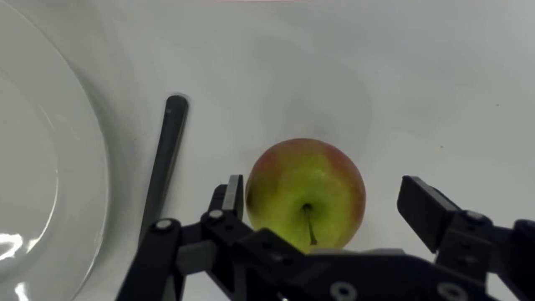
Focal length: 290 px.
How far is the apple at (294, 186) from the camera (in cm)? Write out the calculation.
Physical span ~ 6.4 cm
Opposite edges: (253, 167), (362, 220)
Span in pixels = sqrt((362 - 253)**2 + (220 - 167)**2) = 121 px
Depth = focal length * physical span / span in pixels = 290 * 6.4 / 121 = 15.3 cm
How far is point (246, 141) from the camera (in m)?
0.200
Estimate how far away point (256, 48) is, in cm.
19.1
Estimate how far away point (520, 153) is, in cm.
19.2
